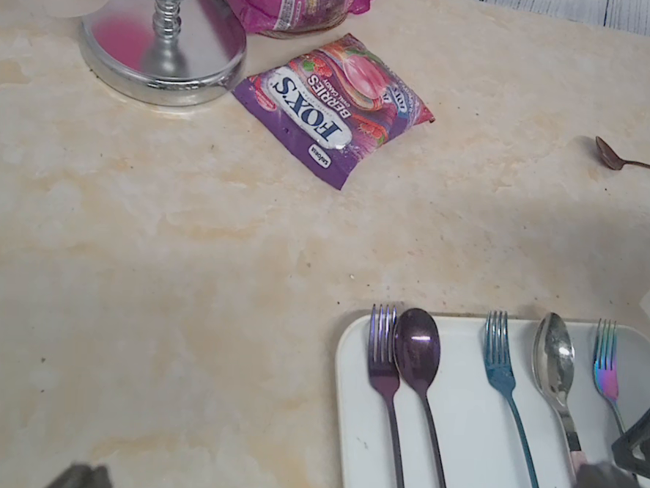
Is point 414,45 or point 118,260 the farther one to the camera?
point 414,45

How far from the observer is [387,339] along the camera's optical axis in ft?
1.185

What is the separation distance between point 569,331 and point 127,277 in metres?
0.358

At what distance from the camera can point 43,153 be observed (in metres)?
0.355

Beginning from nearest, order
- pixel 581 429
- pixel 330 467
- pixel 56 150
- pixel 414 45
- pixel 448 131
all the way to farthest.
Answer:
pixel 330 467 → pixel 56 150 → pixel 581 429 → pixel 448 131 → pixel 414 45

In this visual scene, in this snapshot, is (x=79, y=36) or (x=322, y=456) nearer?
(x=322, y=456)

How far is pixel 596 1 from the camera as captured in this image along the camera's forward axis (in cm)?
72.3

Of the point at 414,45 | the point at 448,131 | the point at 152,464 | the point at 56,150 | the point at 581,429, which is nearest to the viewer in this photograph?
the point at 152,464

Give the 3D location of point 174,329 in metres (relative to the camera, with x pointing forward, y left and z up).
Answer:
(0.332, 0.100, -0.052)

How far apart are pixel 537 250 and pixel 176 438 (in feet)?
1.122

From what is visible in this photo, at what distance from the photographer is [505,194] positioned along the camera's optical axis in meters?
0.483

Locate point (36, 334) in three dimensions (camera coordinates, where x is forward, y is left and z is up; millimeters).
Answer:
(305, 176, -50)

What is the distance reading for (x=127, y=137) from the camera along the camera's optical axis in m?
0.382

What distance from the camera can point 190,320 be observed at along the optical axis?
337 millimetres

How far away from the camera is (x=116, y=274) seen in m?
0.335

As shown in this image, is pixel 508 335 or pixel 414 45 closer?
pixel 508 335

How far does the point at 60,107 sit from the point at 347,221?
0.244 metres

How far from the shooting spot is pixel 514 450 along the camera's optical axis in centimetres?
36.9

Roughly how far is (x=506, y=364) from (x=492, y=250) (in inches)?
3.90

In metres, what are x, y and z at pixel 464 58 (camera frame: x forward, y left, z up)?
(0.563, -0.164, 0.206)

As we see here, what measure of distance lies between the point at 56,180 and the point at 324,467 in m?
0.260

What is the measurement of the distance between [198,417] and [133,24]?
11.91 inches

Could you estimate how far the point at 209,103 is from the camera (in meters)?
0.421
